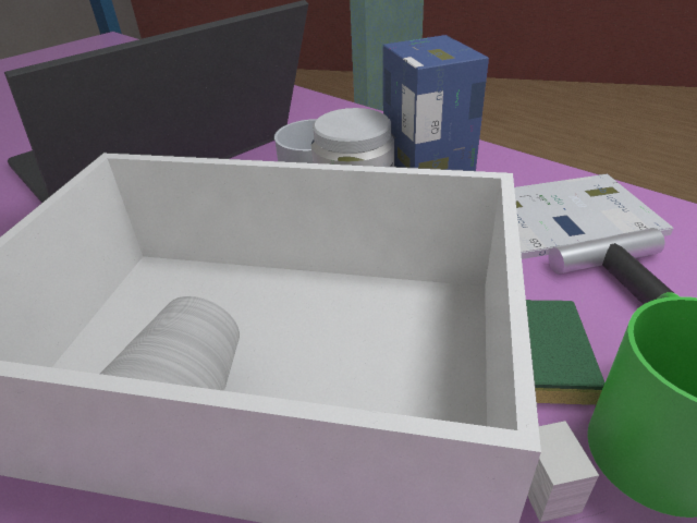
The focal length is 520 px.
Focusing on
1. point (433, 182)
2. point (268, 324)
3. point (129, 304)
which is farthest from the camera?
point (129, 304)

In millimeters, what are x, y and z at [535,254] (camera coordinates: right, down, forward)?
(191, -7, 534)

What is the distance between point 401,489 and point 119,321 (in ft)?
1.07

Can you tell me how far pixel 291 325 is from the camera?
47.1cm

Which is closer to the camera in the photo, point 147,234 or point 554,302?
point 554,302

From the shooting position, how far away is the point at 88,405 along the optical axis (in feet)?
0.94

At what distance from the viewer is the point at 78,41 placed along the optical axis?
1.30 meters

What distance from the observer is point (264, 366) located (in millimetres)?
434

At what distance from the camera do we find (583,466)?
307mm

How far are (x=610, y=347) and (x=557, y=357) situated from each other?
71mm

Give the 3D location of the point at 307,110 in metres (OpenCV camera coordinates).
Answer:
(-0.069, -0.254, 0.876)

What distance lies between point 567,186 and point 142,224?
19.14 inches

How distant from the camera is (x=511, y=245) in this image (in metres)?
0.35

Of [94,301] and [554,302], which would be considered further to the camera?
[94,301]

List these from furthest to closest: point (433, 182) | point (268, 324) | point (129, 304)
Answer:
1. point (129, 304)
2. point (268, 324)
3. point (433, 182)

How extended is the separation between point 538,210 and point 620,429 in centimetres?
31.3

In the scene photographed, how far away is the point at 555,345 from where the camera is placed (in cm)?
40.8

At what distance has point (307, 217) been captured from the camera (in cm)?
49.0

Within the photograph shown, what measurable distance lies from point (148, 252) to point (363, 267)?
23.4 cm

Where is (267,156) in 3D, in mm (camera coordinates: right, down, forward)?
(-116, -151, 748)

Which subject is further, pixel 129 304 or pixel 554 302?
pixel 129 304

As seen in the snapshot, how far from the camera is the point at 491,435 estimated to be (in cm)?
24.1

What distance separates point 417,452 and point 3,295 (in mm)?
329
